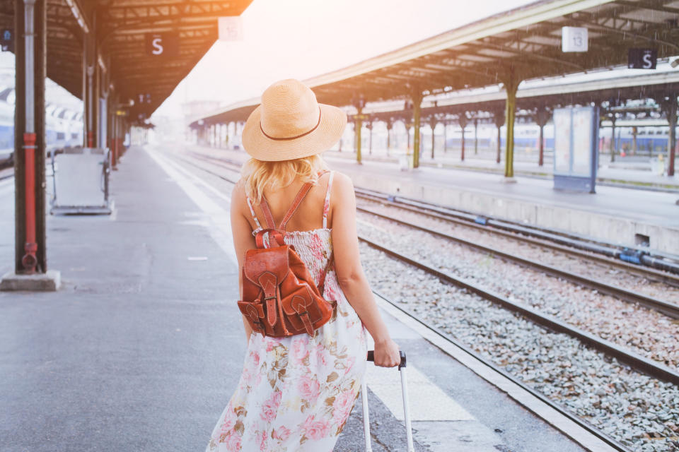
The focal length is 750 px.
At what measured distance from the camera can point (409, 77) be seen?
3123 centimetres

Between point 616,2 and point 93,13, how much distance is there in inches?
457

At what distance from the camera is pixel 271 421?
2.36 metres

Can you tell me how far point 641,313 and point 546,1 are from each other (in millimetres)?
9940

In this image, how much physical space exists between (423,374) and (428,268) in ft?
18.3

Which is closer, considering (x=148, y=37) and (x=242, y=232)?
(x=242, y=232)

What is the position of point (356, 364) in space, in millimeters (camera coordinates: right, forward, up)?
(53, 2395, -439)

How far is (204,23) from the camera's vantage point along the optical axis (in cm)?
2202

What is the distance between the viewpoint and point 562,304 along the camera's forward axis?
8.71m

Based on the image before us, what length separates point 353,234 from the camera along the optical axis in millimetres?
2365

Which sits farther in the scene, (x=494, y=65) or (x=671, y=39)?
(x=494, y=65)

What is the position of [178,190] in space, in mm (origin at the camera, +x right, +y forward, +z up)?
(-4929, 23094, 1094)

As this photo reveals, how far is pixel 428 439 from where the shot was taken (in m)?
3.86

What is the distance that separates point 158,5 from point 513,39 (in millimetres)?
9474

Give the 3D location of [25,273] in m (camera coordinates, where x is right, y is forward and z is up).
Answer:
(-3.13, 7.50, -0.48)

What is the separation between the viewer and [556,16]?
16.1 metres

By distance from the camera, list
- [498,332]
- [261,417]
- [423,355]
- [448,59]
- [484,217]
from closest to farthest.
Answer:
[261,417]
[423,355]
[498,332]
[484,217]
[448,59]

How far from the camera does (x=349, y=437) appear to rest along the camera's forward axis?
12.5 feet

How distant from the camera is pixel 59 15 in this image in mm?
19391

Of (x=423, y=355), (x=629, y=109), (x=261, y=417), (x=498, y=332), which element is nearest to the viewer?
(x=261, y=417)

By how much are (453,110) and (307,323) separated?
45873 millimetres

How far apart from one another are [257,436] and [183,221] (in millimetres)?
12457

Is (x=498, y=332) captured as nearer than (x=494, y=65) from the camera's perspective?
Yes
